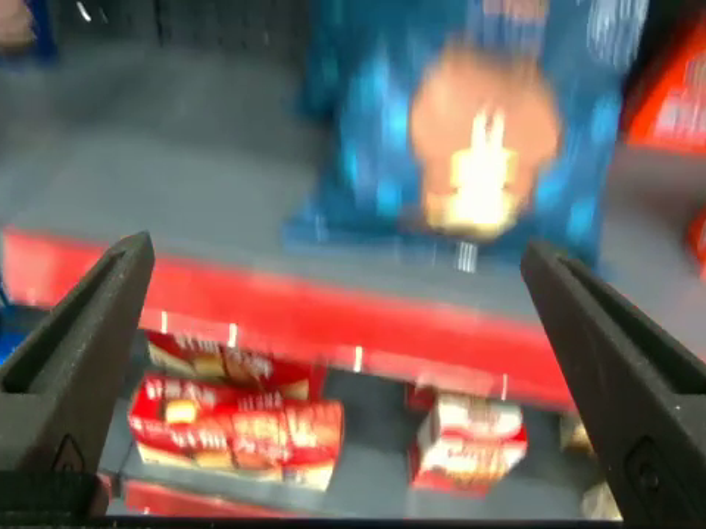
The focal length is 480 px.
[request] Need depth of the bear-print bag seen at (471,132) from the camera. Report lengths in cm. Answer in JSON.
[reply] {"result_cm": 27.7}
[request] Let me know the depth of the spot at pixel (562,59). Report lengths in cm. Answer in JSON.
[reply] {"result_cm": 28.2}
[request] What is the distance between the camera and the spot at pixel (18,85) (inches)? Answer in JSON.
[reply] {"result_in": 15.2}
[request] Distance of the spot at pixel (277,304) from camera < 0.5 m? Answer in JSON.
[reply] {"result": true}
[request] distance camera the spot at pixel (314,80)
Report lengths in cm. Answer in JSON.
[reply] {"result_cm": 39.7}
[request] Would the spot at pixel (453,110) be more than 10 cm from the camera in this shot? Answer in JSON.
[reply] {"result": true}
